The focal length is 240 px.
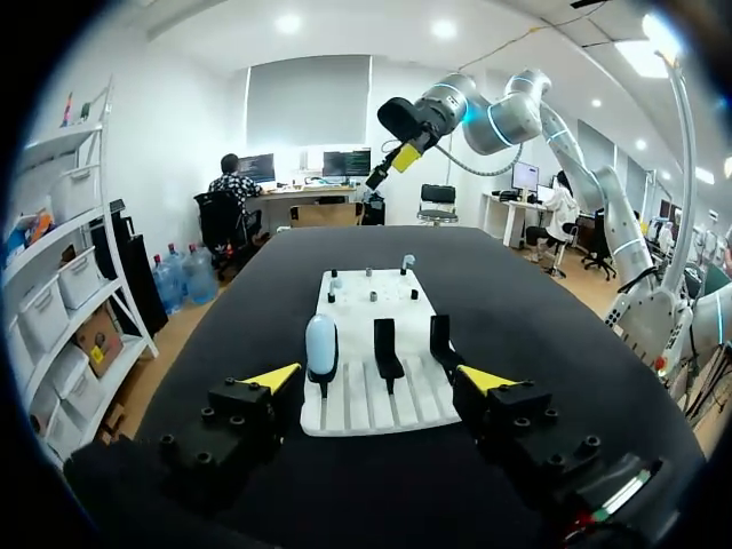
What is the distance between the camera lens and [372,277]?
16.13 inches

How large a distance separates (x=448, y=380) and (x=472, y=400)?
0.146 metres

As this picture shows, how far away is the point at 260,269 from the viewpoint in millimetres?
451

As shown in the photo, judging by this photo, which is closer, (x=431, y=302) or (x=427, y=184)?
(x=431, y=302)

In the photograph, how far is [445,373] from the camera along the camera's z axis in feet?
0.725

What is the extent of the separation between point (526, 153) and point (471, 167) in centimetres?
95.6

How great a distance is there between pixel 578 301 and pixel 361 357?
1.410ft

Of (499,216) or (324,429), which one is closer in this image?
(324,429)

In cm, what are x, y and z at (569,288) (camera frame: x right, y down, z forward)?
(202.6, 10.0, 196.5)

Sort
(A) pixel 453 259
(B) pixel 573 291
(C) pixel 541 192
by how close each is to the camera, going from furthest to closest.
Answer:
(C) pixel 541 192 → (B) pixel 573 291 → (A) pixel 453 259

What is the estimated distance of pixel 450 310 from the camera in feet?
1.096

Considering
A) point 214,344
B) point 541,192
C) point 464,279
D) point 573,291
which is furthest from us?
point 541,192

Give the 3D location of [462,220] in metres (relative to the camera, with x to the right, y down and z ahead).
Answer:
(1.095, -0.764, 2.916)

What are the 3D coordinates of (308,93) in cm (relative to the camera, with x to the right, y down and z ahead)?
(-82.8, -221.7, 215.2)

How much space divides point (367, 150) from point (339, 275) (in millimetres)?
2500

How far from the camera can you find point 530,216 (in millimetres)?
2902

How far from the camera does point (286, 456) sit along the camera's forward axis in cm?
14.2

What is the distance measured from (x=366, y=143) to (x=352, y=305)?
9.007 ft

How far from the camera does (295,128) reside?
233.8cm

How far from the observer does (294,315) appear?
320 mm

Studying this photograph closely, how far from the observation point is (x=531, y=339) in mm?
270
